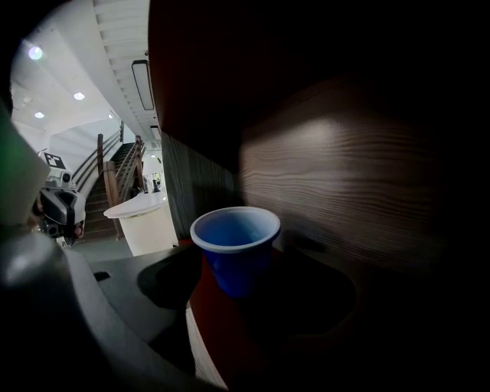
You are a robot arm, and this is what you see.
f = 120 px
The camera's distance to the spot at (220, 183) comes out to 0.231 m.
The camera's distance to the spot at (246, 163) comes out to 0.198 m.
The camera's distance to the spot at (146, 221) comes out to 0.530 m.
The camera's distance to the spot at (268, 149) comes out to 0.150 m.
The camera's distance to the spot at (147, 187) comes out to 3.334 m.
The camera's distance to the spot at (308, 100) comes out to 0.088 m.
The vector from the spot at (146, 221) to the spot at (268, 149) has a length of 0.734 m.
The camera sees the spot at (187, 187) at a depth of 0.198 m.
